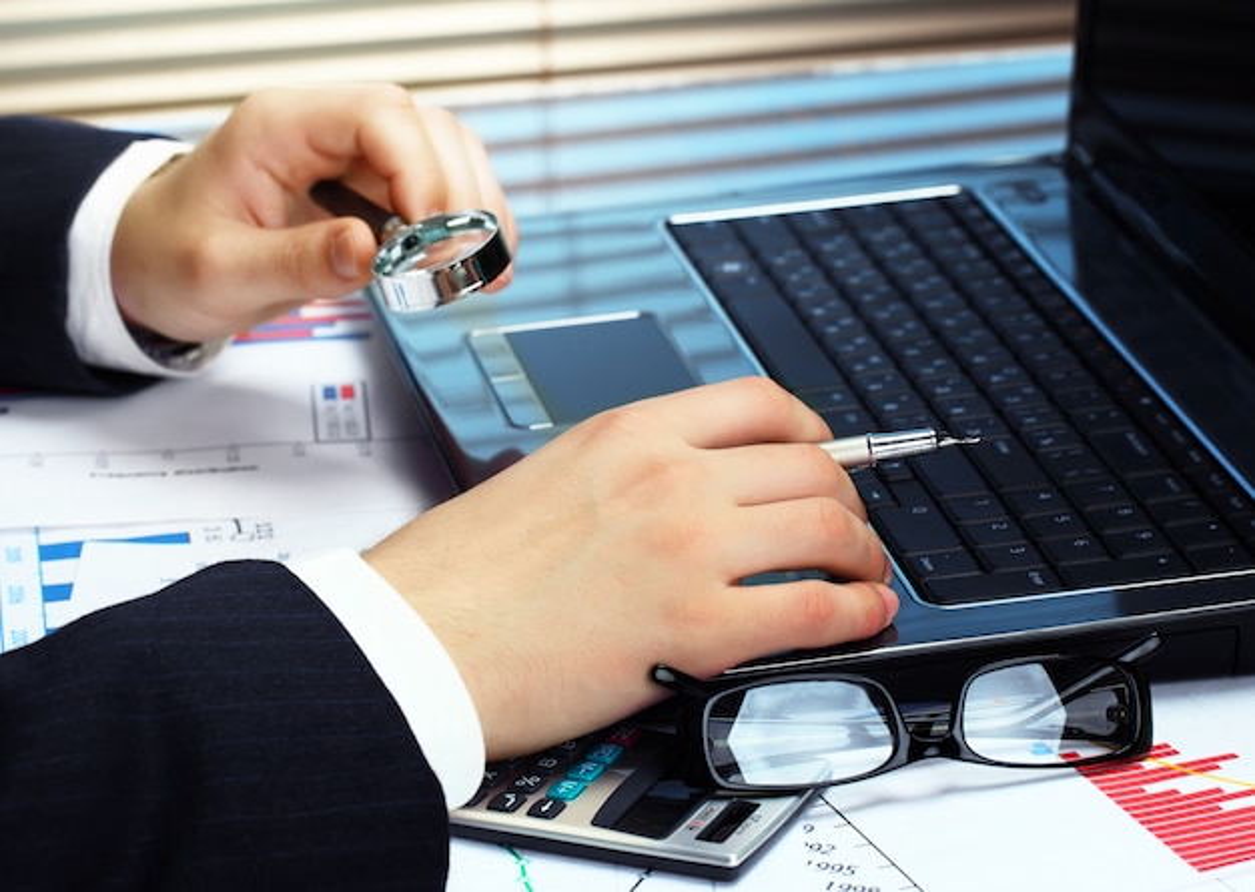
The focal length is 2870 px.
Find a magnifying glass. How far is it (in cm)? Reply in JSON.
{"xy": [424, 251], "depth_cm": 98.6}
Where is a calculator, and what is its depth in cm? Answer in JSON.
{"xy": [622, 808], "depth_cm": 81.4}
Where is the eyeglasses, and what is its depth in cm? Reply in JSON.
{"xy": [899, 736], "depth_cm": 82.9}
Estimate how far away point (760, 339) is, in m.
1.025
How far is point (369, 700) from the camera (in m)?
0.813
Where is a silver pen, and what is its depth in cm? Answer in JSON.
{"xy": [889, 446], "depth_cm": 89.9}
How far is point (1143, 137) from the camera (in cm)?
109.7
